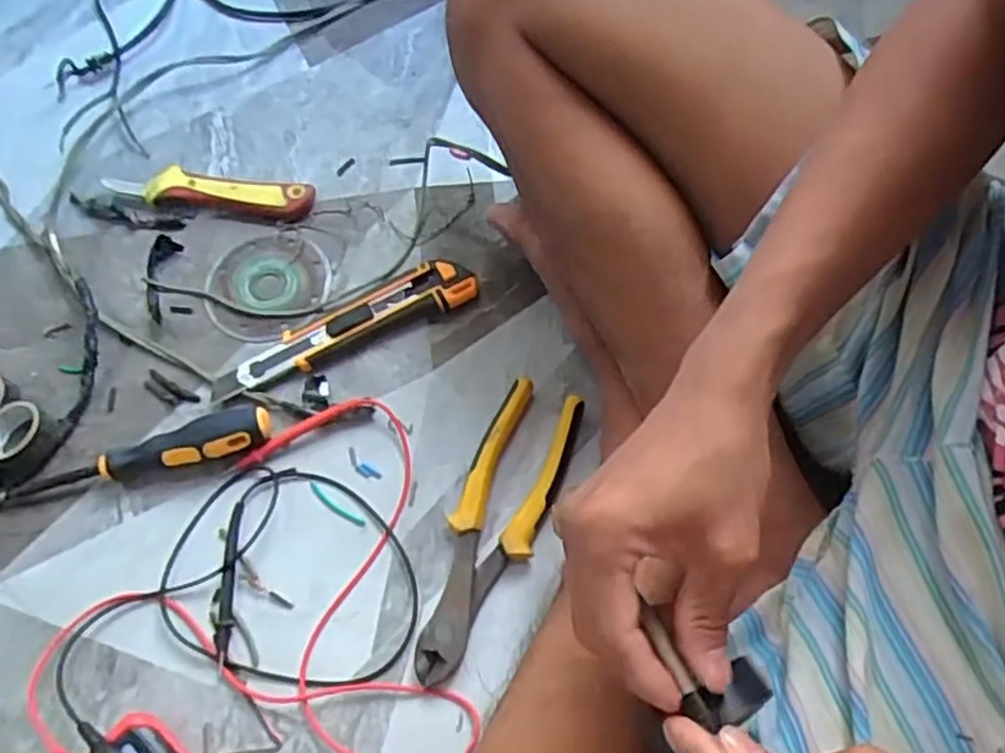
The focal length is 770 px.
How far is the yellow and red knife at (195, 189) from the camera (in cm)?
60.1
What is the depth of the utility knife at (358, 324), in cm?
55.5
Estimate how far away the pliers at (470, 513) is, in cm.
49.5
